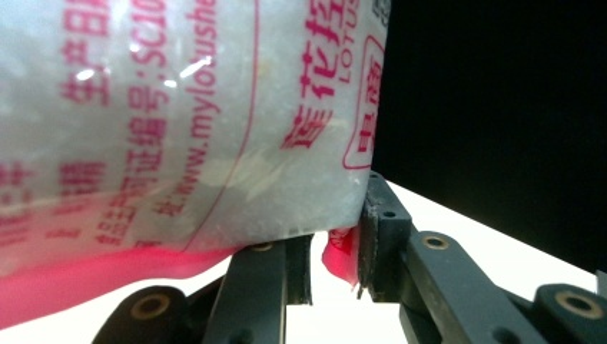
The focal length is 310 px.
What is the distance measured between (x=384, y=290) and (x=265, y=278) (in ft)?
0.12

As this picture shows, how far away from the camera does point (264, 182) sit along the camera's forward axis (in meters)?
0.06

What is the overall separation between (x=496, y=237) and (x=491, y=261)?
0.164 feet

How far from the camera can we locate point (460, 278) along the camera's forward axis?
6.0 centimetres

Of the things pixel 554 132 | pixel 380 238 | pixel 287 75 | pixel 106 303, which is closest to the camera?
pixel 287 75

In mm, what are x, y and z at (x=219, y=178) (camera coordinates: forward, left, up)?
(57, 15, -1)

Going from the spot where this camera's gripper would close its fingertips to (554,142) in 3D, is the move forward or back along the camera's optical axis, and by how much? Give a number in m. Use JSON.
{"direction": "forward", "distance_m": 0.173}

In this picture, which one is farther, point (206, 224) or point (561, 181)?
point (561, 181)

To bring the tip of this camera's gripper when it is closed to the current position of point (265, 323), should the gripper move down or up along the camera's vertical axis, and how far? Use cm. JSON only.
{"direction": "down", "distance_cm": 1.8}

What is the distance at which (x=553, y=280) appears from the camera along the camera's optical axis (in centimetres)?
24.7

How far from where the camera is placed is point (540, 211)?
30.5 cm

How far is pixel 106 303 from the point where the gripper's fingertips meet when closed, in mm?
128

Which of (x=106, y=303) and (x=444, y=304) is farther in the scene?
(x=106, y=303)

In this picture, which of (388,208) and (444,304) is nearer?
(444,304)

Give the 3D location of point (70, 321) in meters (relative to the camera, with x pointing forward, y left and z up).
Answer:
(0.144, 0.109, -0.070)

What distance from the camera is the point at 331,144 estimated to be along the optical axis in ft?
0.22

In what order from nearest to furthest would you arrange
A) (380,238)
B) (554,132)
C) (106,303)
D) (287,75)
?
1. (287,75)
2. (380,238)
3. (106,303)
4. (554,132)

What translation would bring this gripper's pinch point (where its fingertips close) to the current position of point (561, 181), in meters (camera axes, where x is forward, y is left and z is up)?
(0.177, -0.234, -0.001)

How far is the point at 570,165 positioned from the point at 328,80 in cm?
33.0

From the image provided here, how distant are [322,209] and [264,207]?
14 millimetres

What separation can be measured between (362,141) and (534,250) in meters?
0.30

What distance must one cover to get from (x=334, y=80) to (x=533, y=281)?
26.8cm

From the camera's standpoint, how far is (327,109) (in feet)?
0.20

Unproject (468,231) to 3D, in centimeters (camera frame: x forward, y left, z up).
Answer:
(29.1, -15.6, -5.6)

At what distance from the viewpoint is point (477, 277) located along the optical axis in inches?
2.39

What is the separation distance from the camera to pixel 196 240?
66 mm

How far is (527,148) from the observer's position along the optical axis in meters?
0.30
